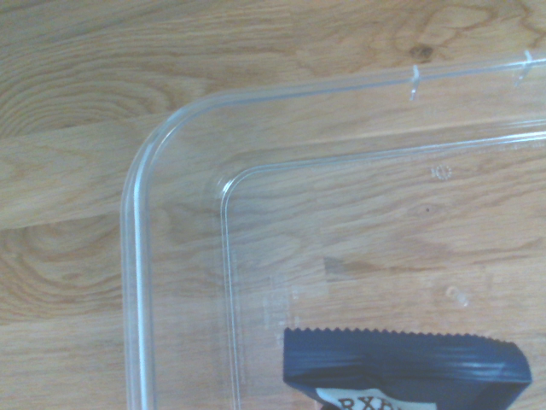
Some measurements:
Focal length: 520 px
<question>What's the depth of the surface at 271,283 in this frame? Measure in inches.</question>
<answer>10.5</answer>
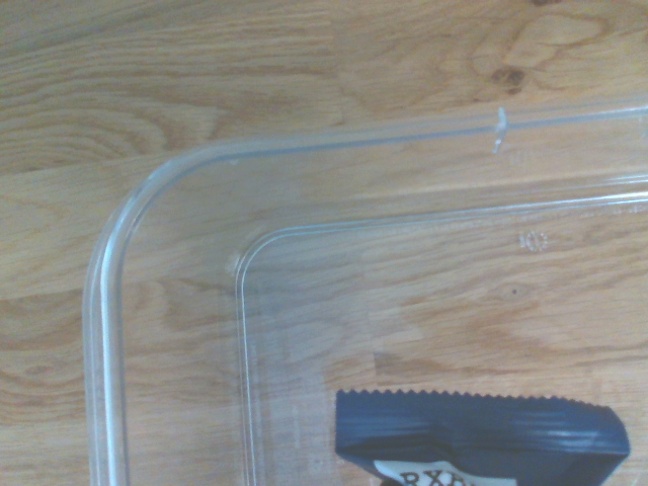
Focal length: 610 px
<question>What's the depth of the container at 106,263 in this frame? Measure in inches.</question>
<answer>9.8</answer>
